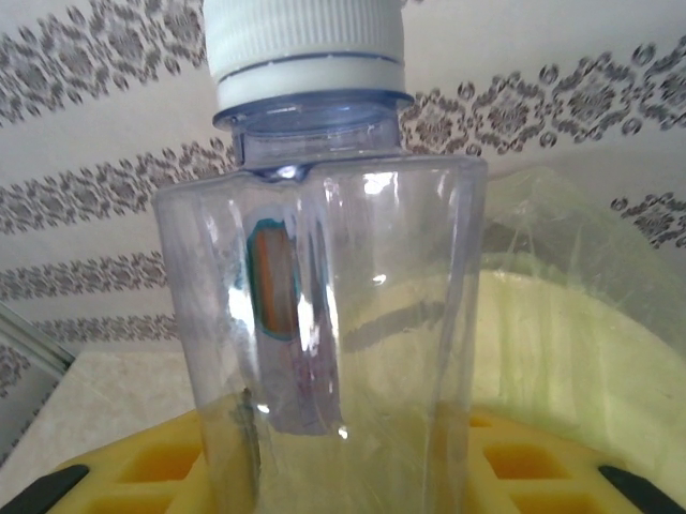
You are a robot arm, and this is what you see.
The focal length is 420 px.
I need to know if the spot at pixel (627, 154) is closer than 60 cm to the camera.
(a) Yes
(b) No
a
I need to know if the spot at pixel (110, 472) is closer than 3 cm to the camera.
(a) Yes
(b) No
b
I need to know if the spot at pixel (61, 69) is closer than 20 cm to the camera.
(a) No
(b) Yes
a
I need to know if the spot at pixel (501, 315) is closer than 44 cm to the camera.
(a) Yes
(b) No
a
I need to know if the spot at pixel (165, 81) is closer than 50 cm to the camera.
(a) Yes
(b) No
a
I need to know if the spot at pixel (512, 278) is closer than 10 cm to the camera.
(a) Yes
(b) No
b
